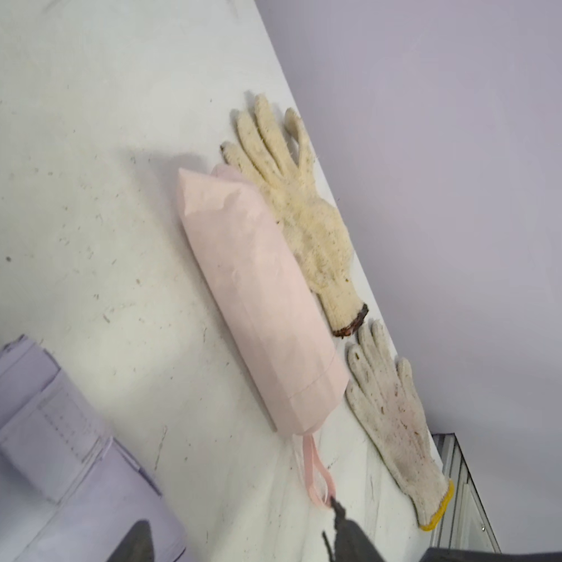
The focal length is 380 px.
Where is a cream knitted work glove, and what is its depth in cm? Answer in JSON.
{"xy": [310, 221], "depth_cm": 35.7}
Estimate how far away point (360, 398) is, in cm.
36.6
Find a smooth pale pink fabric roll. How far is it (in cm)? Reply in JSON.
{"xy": [258, 286], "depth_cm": 23.2}
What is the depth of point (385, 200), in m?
0.47
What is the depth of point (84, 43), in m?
0.22
